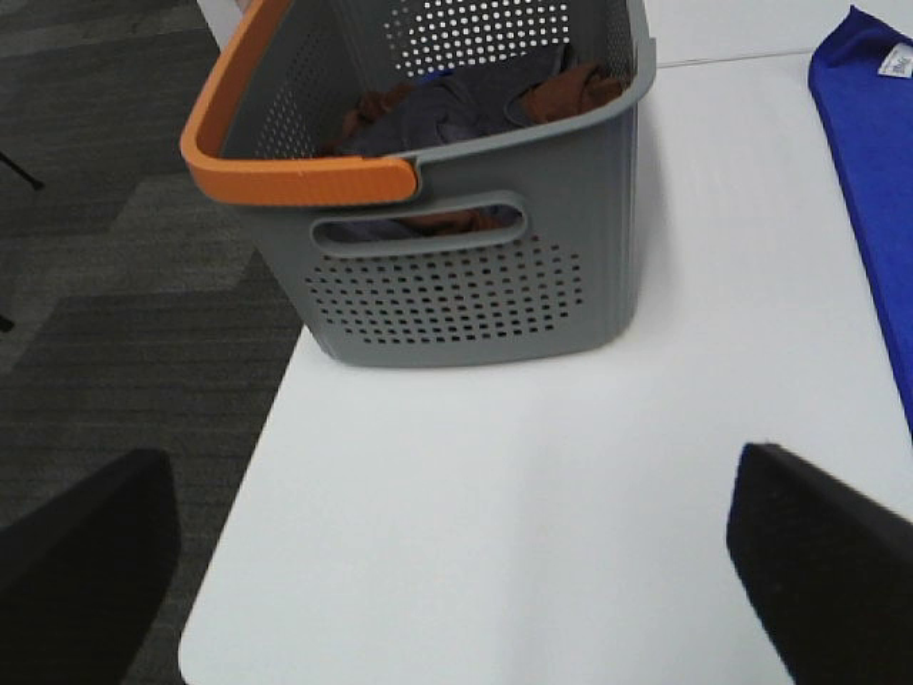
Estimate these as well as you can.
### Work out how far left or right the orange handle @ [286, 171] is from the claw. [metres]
left 0.080 metres

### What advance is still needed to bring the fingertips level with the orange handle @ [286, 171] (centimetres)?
around 25.1 centimetres

